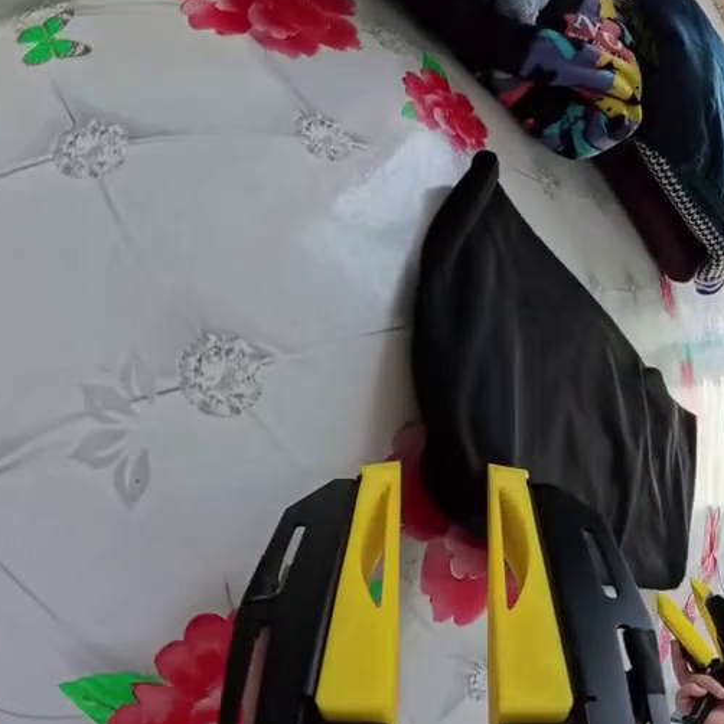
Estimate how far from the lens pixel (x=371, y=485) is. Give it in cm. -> 10.7 cm.
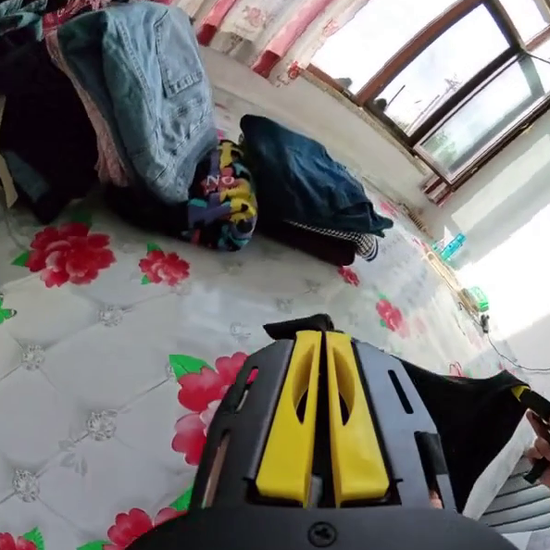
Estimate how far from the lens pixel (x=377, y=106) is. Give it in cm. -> 169.2 cm.
